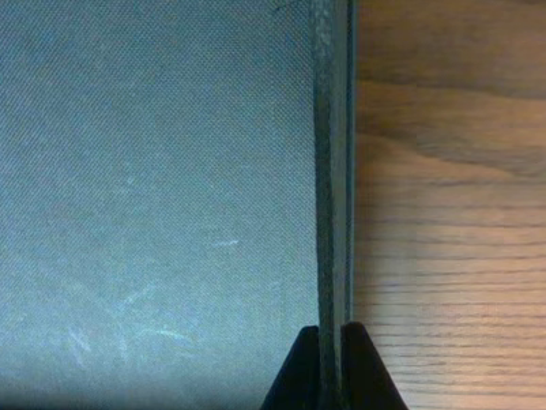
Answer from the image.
Comparing point [500, 40] with the empty floor at pixel [98, 158], the object at greater depth is the empty floor at pixel [98, 158].
By my estimate, point [229, 326] is 15 centimeters from the camera.
Seen from the camera, point [477, 12] lies at a depth of 11 centimeters.
Seen from the camera, point [451, 361] lies at a depth of 14 centimeters.
